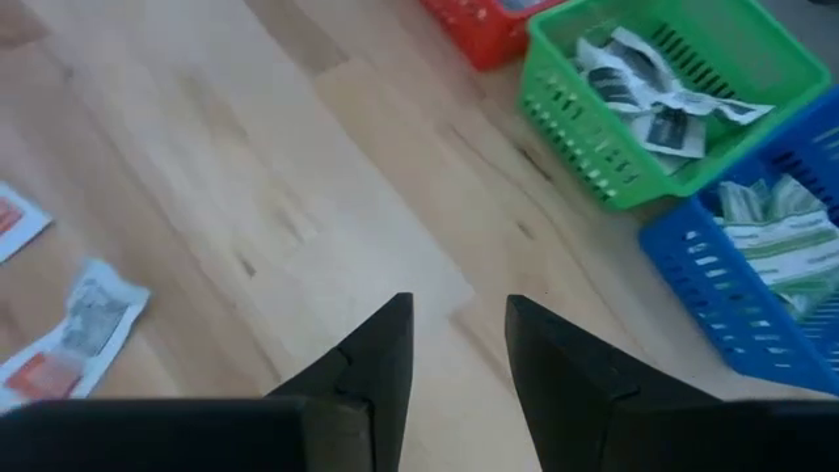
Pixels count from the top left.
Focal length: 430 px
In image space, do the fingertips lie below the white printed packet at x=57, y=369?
No.
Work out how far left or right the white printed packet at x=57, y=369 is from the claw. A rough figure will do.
About 152 mm to the left.
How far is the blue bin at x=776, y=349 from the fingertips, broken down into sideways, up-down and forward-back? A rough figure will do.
154 mm to the right, 62 mm down and 69 mm forward, relative to the hand.
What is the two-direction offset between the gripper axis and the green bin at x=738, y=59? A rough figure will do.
Just 189 mm to the right and 67 mm up.
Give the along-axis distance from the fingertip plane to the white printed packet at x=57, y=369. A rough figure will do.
40 mm or so.
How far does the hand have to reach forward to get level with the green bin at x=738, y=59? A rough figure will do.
The green bin at x=738, y=59: 192 mm.
